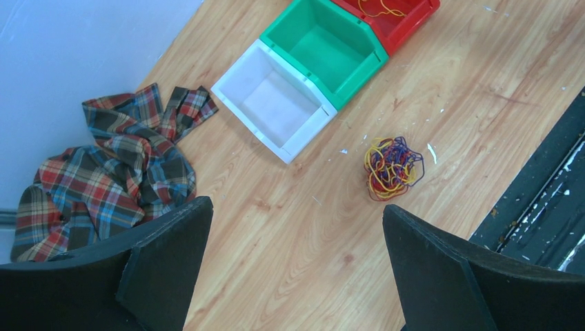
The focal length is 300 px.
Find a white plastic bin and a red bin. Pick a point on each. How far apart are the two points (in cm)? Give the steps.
White plastic bin: at (274, 100), depth ~ 55.9 cm
Red bin: at (394, 25), depth ~ 51.8 cm
Offset across the image ~ 24.6 cm
Depth offset = 55.9 - 51.8 = 4.1 cm
Straight-line distance = sqrt(offset across the image**2 + depth offset**2) = sqrt(24.6**2 + 4.1**2) = 24.9 cm
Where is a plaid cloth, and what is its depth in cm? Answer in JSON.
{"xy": [108, 185], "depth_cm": 55.3}
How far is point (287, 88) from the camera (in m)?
0.555
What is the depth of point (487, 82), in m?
0.460
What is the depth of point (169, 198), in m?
0.543
